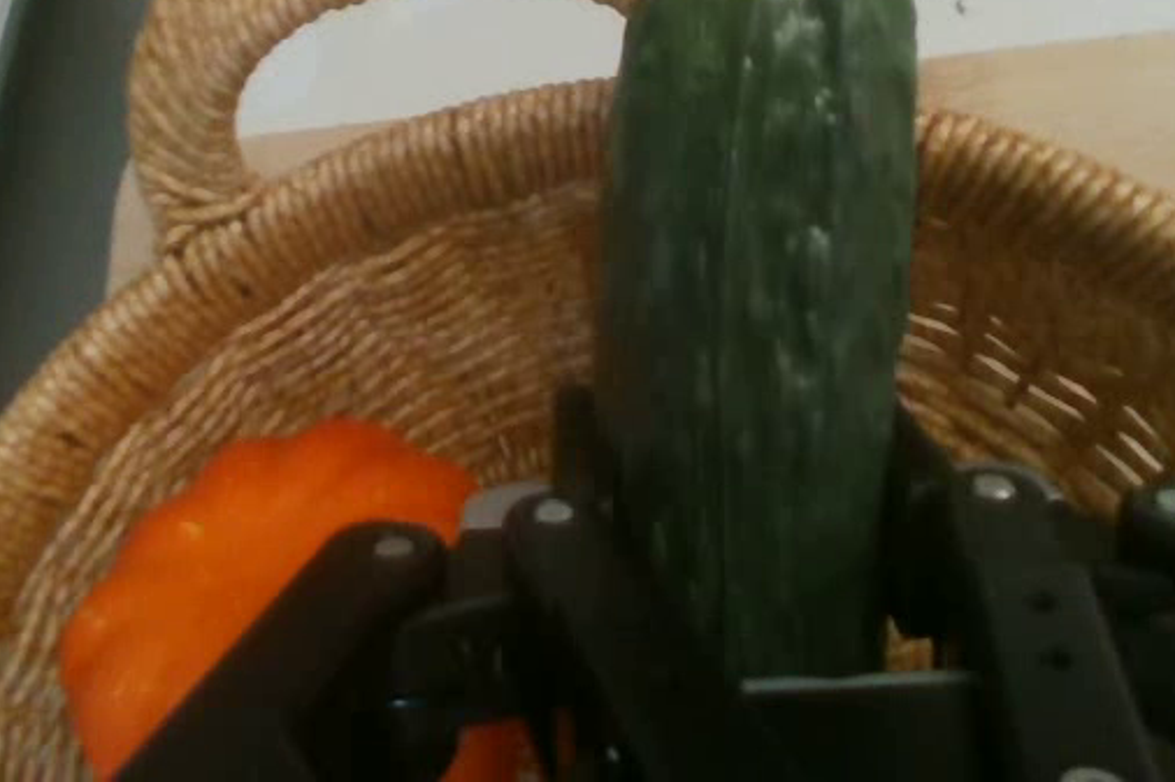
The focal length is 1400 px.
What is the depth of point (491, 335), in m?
0.270
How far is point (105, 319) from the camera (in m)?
0.237
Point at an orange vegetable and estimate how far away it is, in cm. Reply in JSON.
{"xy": [203, 562], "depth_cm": 23.1}
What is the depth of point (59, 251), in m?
0.522
